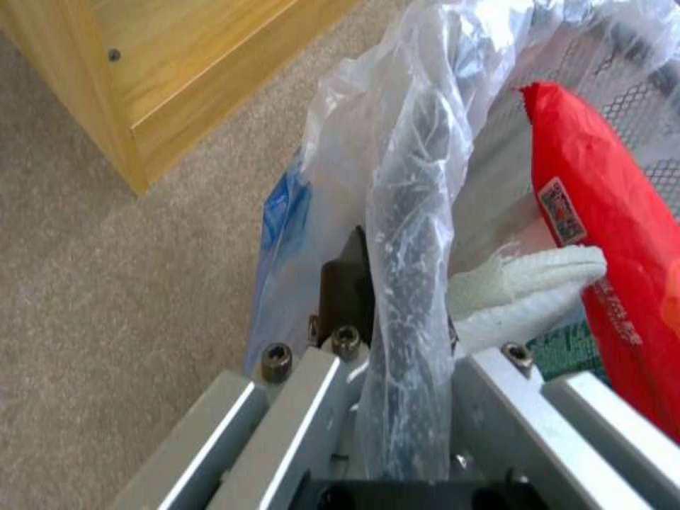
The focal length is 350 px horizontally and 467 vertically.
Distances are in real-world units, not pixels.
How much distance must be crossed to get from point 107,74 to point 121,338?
0.697 feet

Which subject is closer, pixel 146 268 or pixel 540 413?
pixel 540 413

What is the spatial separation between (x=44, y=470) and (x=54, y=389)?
0.191 ft

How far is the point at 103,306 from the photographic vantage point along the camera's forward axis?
1.292 feet

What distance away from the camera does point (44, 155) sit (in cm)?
42.8

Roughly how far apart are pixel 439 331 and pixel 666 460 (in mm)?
48

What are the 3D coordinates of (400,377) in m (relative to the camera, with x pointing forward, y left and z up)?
(0.095, -0.017, -0.025)

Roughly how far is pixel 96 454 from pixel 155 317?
0.117m

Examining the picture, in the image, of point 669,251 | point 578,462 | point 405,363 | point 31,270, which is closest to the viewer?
point 578,462

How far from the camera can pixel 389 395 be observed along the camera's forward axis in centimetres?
9.5

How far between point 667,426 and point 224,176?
1.542 ft

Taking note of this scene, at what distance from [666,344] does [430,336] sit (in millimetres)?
96

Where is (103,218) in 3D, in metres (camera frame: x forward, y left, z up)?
(0.422, 0.289, 0.035)

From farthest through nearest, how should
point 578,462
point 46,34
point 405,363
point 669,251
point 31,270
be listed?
point 31,270, point 46,34, point 669,251, point 405,363, point 578,462

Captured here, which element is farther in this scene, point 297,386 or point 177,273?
point 177,273

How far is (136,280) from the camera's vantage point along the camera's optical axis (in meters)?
0.411

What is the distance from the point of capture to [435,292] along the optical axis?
3.76 inches

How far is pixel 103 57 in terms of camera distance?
0.297 meters

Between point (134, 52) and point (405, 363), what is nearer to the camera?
point (405, 363)

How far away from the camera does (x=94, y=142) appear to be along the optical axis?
0.448 m

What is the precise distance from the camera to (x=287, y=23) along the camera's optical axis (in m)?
0.507

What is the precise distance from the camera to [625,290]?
0.129 m

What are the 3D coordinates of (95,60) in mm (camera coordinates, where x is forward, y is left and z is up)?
(300, 212, 130)
